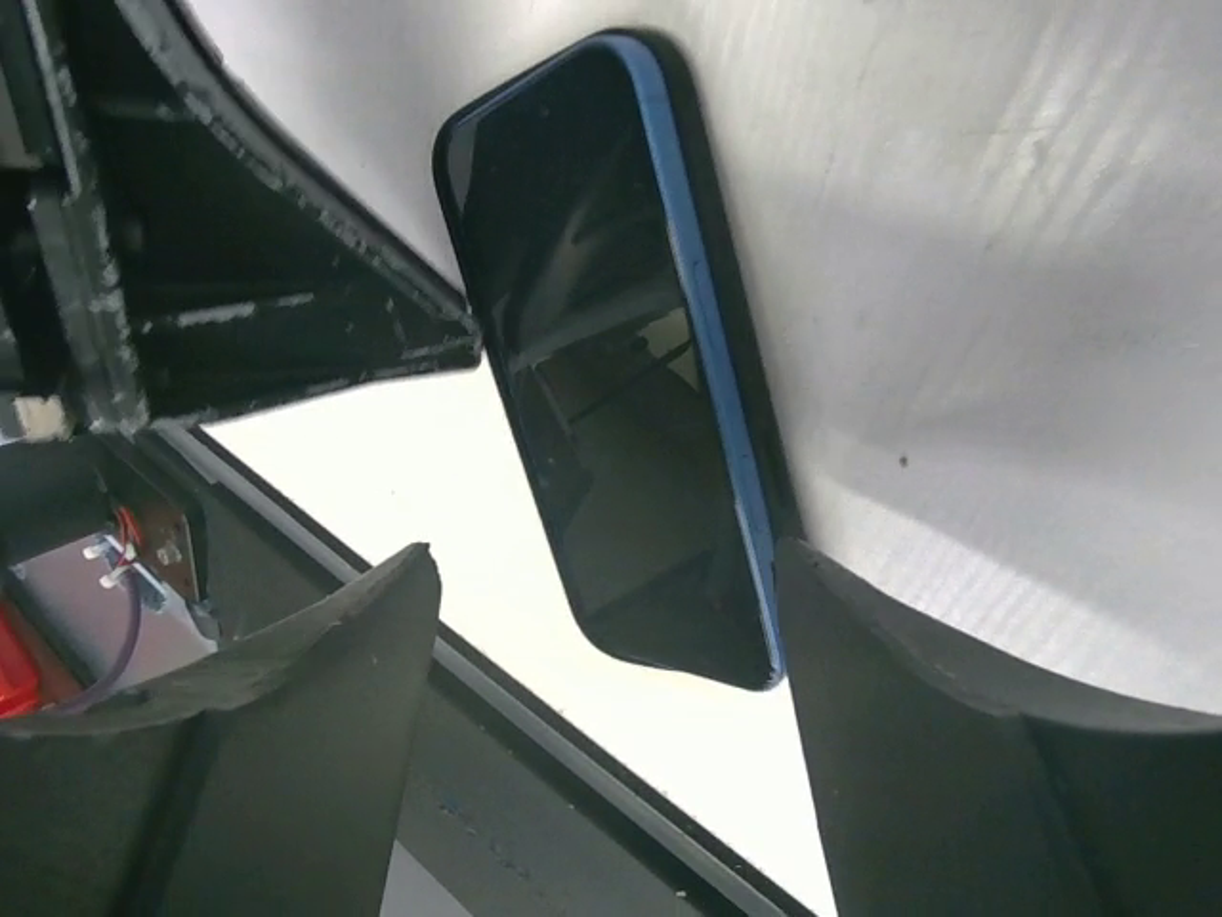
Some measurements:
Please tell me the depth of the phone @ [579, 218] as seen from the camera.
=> About 0.164 metres.
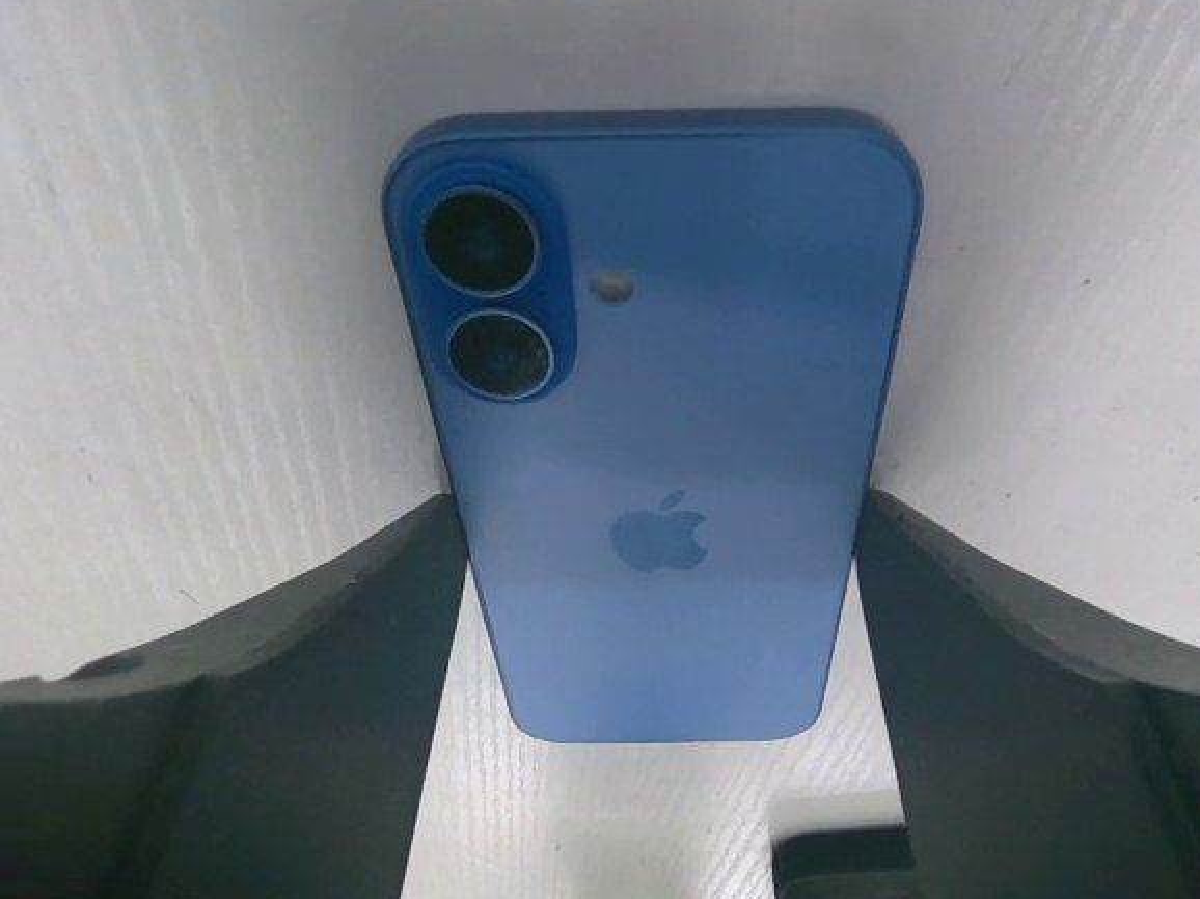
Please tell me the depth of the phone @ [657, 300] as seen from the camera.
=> About 0.113 metres.
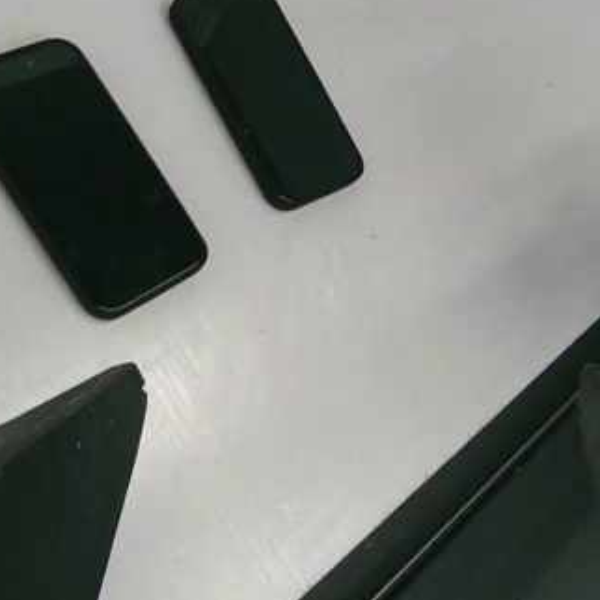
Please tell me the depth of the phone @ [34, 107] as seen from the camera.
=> About 0.383 metres.
